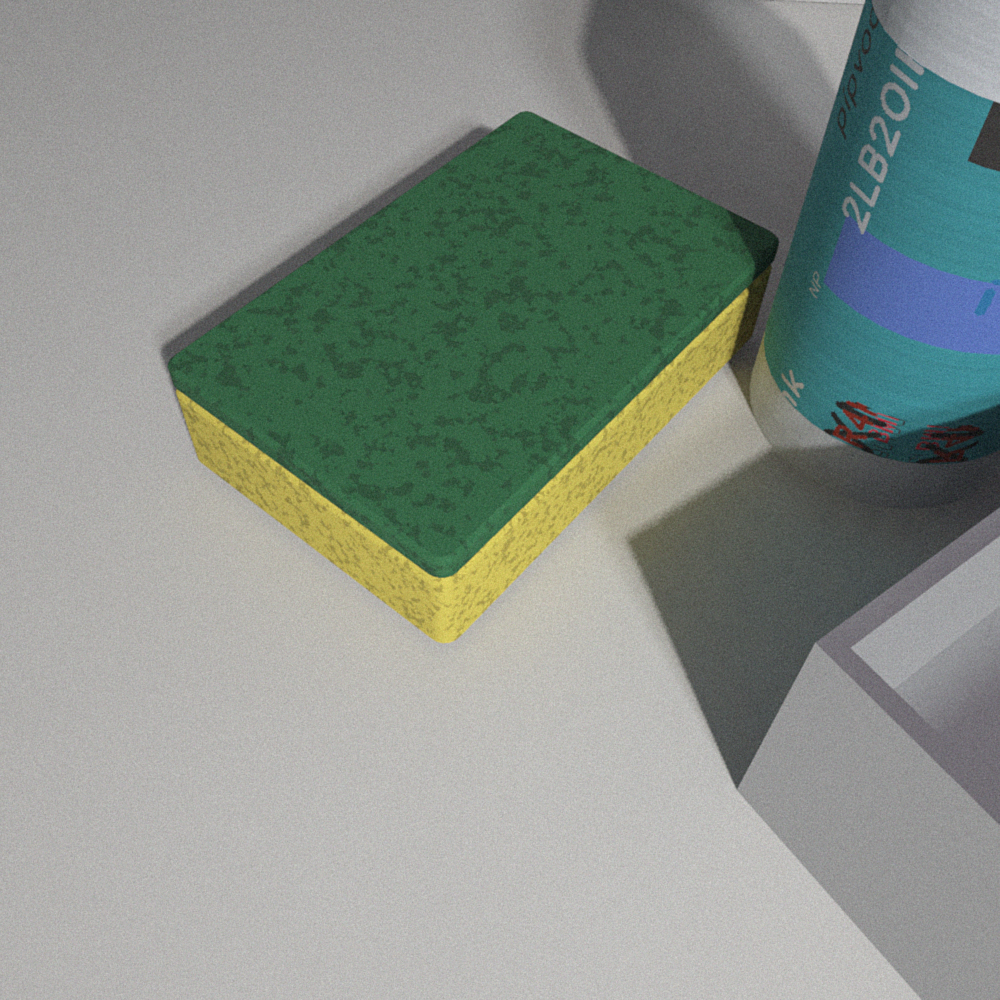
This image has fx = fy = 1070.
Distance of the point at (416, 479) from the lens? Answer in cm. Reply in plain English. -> As far as I can tell, the point at (416, 479) is 18.5 cm from the camera.
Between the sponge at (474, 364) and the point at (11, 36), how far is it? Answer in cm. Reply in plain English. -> The distance of the point at (11, 36) from the sponge at (474, 364) is about 21.4 cm.
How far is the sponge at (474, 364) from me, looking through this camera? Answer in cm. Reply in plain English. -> The sponge at (474, 364) has a depth from the camera of 20.2 cm.
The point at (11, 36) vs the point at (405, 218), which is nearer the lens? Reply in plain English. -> In the depth comparison of the point at (11, 36) and the point at (405, 218), the closer one is the point at (405, 218).
